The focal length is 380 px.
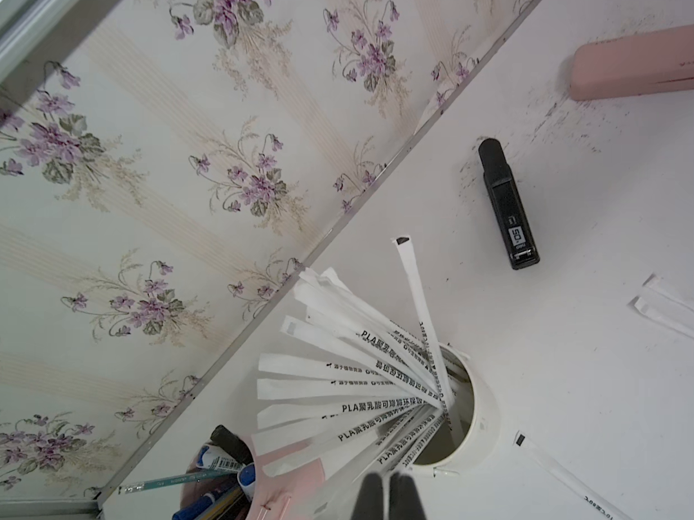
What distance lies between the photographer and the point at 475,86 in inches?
23.19

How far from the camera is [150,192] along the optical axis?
48.4 cm

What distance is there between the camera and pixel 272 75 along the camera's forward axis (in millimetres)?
492

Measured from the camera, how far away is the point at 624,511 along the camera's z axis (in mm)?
282

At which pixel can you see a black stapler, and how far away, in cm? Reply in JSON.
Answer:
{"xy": [508, 210], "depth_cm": 41.5}

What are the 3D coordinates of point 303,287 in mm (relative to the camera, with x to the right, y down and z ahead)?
(-31, 20, 295)

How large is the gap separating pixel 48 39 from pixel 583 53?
0.58 meters

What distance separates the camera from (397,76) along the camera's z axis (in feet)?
1.91

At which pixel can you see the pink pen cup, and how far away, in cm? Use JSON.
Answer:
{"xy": [284, 507], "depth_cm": 37.4}

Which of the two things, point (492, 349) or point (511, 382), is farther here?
point (492, 349)

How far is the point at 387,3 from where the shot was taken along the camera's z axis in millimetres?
523

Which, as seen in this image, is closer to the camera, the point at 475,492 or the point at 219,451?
the point at 475,492

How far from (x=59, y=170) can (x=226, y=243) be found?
0.19 m

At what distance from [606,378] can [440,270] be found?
0.711 feet

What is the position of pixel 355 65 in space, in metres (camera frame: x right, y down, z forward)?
(0.016, -0.249, 0.539)

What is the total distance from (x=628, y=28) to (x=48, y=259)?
2.524ft

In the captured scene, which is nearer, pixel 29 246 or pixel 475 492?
pixel 475 492

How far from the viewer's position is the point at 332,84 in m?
0.54

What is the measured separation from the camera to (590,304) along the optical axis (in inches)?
14.37
